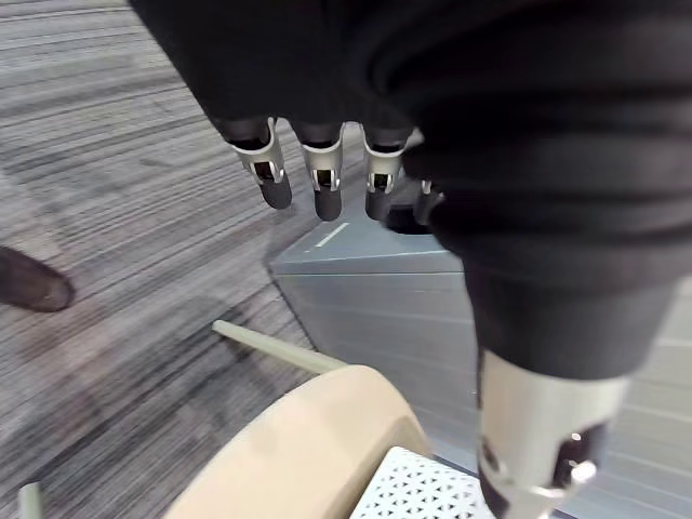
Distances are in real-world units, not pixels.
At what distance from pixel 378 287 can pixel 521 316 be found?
42.4cm

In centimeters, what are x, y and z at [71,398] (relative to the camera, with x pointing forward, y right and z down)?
(49.2, -42.6, 19.0)

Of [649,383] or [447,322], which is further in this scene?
[447,322]

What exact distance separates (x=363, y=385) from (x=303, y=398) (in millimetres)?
66

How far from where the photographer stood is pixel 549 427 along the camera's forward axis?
7.2cm

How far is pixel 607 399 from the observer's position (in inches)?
2.54

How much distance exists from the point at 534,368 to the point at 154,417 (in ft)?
2.180

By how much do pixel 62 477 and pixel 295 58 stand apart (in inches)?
27.01

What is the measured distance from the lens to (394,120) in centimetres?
8.6

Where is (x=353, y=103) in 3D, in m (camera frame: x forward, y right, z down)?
(0.076, 0.000, -0.039)

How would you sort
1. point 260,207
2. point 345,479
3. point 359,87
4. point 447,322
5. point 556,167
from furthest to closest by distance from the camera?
point 260,207
point 447,322
point 345,479
point 359,87
point 556,167

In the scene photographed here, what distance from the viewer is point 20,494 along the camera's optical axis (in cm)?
44.5

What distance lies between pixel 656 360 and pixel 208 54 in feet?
1.326

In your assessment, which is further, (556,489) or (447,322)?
(447,322)

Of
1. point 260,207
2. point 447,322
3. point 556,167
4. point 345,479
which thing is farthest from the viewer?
point 260,207

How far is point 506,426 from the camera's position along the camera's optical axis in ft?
0.264

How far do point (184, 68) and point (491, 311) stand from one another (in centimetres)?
8.7

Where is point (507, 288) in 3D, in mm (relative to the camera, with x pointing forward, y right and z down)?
(61, 29, 3)

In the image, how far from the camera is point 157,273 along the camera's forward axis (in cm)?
57.5

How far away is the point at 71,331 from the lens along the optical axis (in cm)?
49.6

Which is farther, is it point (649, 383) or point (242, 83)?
point (649, 383)

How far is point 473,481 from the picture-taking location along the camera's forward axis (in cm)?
27.3

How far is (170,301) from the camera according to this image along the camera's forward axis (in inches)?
23.09
